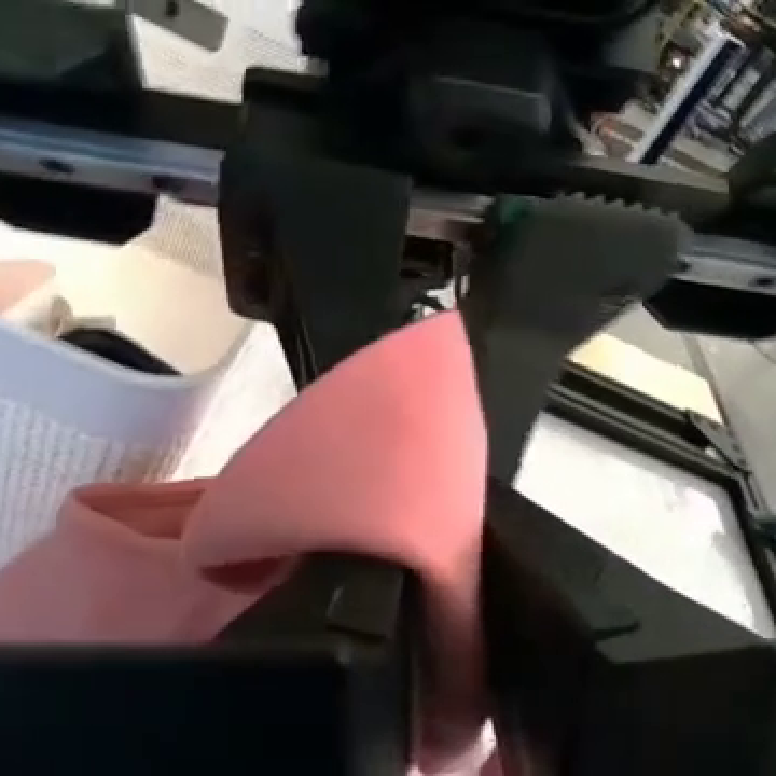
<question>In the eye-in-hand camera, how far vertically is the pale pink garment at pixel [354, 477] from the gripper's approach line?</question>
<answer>1.7 cm up</answer>
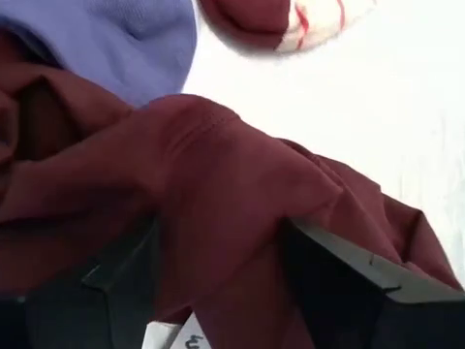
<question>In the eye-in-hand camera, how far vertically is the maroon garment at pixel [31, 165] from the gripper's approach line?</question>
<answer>2.3 cm up</answer>
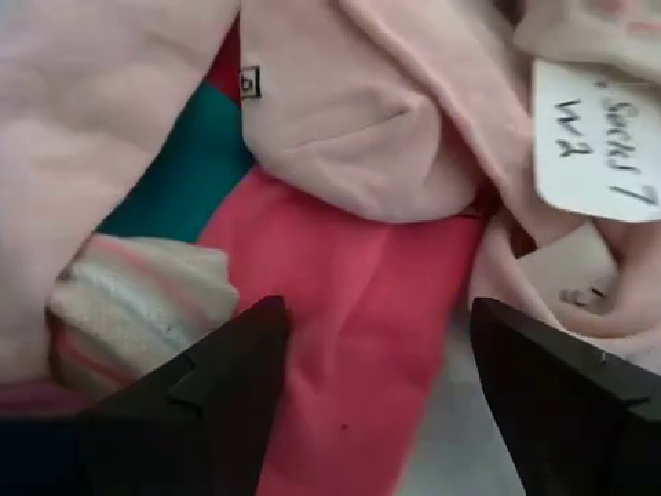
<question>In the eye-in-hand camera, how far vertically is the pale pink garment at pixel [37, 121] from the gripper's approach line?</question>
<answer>4.7 cm up</answer>
